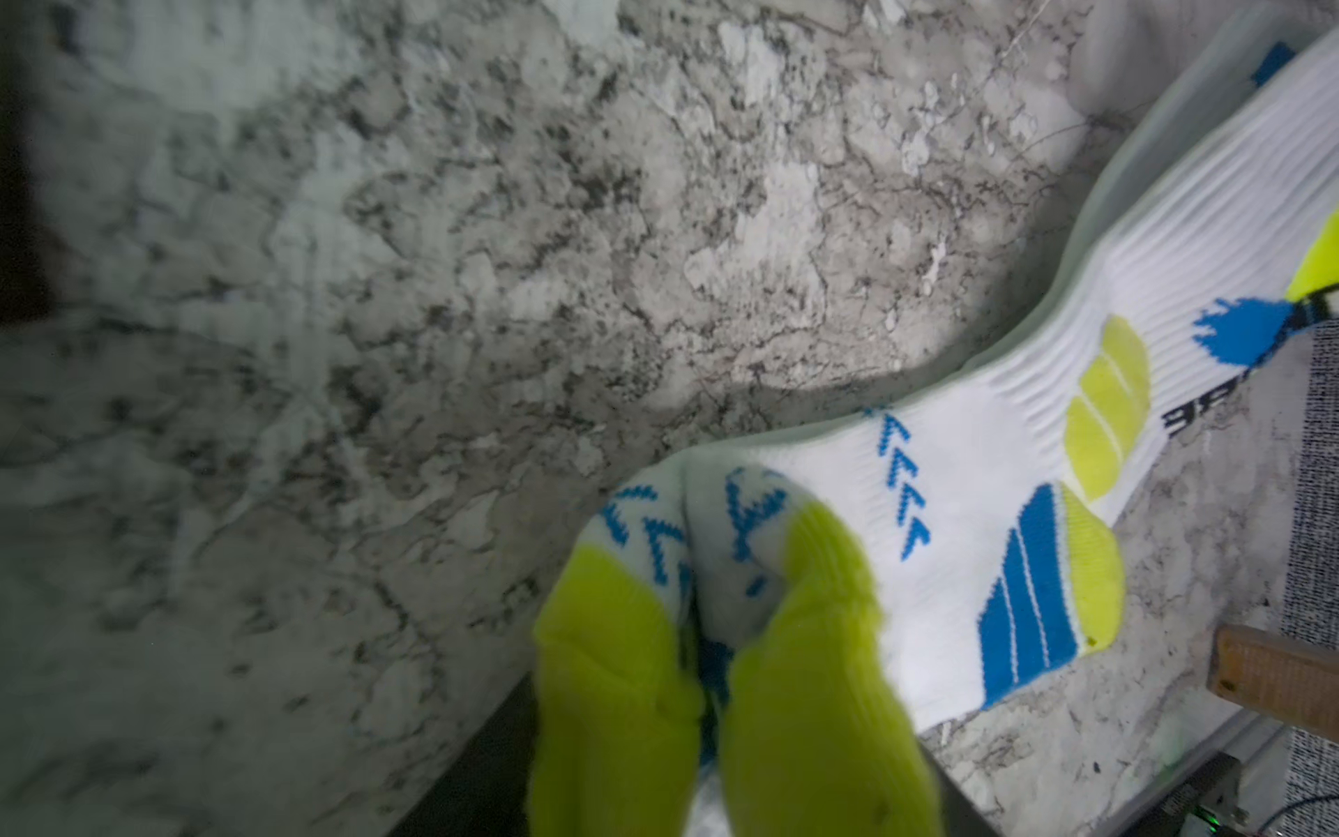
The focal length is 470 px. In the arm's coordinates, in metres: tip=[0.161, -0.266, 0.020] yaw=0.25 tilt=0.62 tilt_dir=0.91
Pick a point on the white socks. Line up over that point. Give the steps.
White socks: pixel (942, 508)
Where the gripper would land: (653, 655)
Error right in the picture ≈ 0.061 m
Error up in the picture ≈ 0.031 m
Picture right, in the arm's axes = (cos(yaw), sin(yaw)) = (cos(0.25), sin(0.25)) = (0.969, 0.247)
Picture up, in the arm's axes = (-sin(yaw), cos(yaw)) = (-0.247, 0.969)
Move = error right × picture right + error up × picture up = 0.061 × (0.969, 0.247) + 0.031 × (-0.247, 0.969) = (0.051, 0.045) m
Goal = tip + move = (0.161, -0.266) + (0.051, 0.045) = (0.212, -0.221) m
Length of the move = √(0.051² + 0.045²) = 0.068 m
Lined up already (within 0.02 m)? 0.068 ≥ 0.02, so no
